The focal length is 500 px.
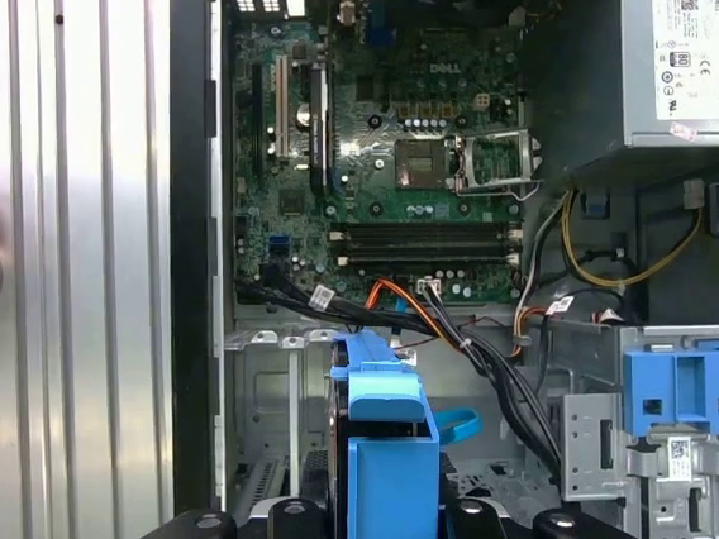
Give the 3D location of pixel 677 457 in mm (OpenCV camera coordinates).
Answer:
(181, 107, 287)

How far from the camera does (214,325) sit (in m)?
0.271

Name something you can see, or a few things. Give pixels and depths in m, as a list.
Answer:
- disk (381,454): 0.108 m

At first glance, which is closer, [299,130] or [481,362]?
[481,362]

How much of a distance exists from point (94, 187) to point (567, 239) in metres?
0.407

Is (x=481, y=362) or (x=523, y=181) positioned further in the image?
(x=523, y=181)

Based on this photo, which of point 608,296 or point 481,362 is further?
point 608,296

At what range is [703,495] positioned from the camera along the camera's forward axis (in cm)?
29.0

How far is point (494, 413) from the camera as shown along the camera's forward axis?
1.466 ft

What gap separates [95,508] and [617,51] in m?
0.528

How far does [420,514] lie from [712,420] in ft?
0.829

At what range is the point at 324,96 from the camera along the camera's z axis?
36.1cm

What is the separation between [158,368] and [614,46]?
0.417 meters

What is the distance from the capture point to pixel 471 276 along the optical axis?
0.425m

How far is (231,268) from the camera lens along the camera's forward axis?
1.300ft

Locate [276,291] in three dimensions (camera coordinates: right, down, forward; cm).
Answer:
(-6.3, 1.7, 37.8)

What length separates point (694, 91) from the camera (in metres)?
0.300

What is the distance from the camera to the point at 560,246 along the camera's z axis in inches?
17.54
